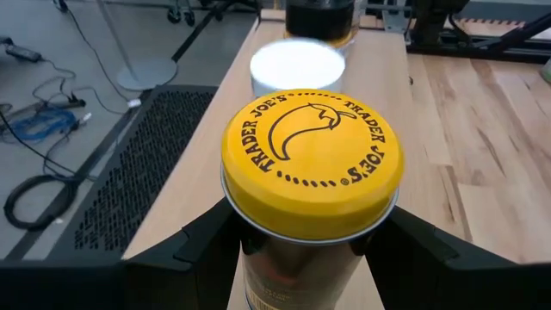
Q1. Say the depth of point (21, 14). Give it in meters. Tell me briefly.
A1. The depth is 2.569 meters.

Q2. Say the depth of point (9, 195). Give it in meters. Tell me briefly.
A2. The depth is 1.289 meters.

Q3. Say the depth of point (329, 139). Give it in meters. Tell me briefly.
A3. The depth is 0.070 meters.

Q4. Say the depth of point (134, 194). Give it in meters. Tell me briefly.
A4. The depth is 0.603 meters.

